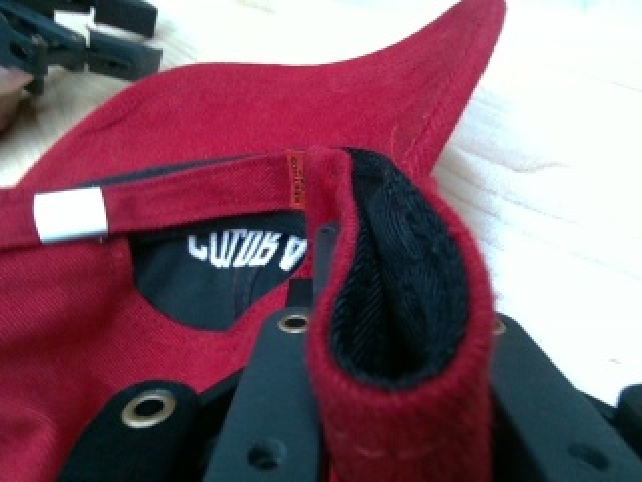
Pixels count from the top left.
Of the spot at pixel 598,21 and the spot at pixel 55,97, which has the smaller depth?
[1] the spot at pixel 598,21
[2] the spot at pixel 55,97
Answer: 1
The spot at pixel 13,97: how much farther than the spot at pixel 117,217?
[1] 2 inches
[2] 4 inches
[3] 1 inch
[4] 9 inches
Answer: 2
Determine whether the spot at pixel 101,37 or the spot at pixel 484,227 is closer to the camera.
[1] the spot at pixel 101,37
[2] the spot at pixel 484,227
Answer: 2
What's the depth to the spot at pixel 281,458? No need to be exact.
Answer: 2 inches
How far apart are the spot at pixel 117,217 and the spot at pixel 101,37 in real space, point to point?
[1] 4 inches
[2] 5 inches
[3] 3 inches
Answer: 2
